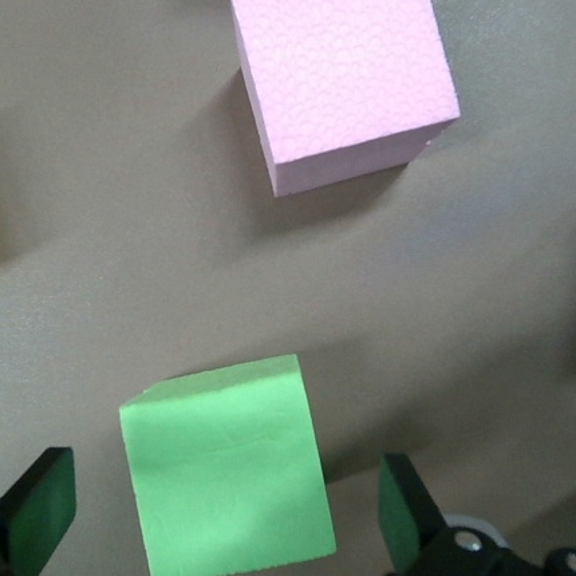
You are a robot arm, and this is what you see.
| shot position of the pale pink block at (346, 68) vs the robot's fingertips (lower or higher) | Higher. |
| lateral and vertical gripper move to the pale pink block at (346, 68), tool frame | Right: 1.5 inches / up: 5.0 inches. |
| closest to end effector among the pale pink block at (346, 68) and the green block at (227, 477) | The green block. |
